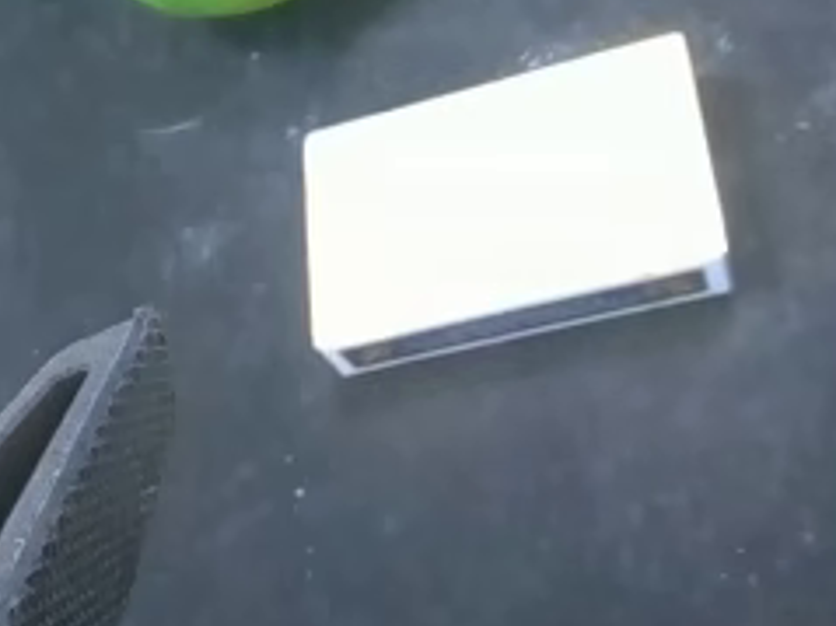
Query: Estimate the camera's range to the box.
Result: 26.5 cm
Query: Give me the longest visible dimension of the box.
Result: 9.9 cm
